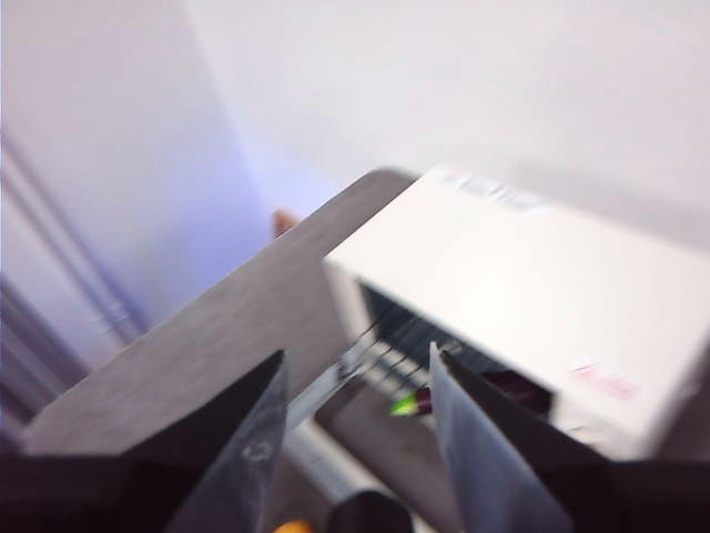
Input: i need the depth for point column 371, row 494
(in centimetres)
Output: 18.2 centimetres
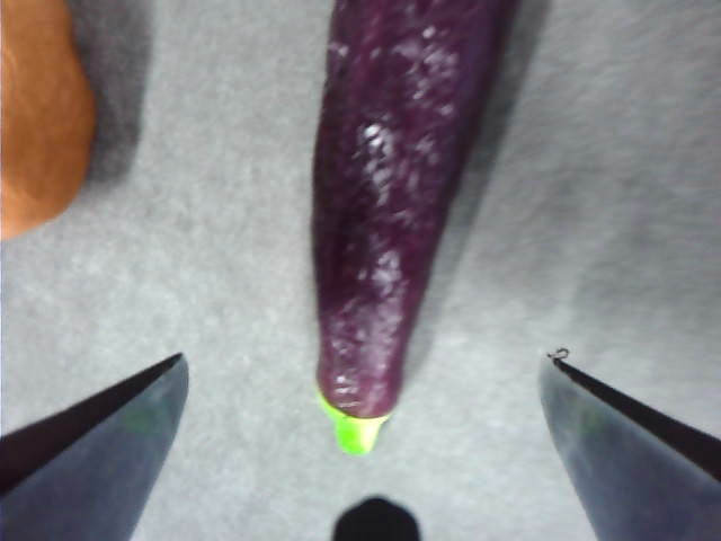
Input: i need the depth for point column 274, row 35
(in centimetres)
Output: 15.6 centimetres
